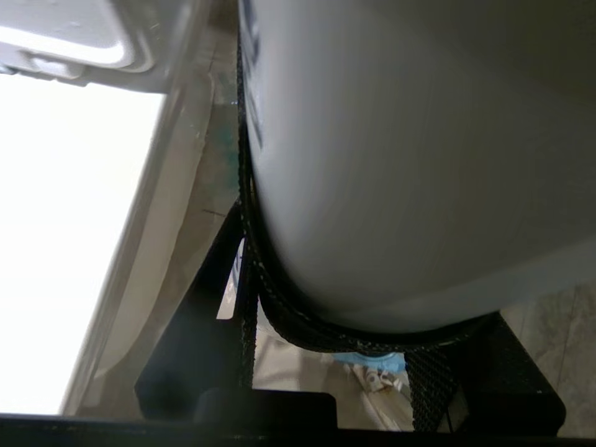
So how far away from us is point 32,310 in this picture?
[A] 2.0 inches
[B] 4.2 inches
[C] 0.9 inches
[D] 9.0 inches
[D]
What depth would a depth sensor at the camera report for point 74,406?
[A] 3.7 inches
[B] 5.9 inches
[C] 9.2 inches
[C]
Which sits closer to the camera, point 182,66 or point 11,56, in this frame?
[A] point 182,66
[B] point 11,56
[B]
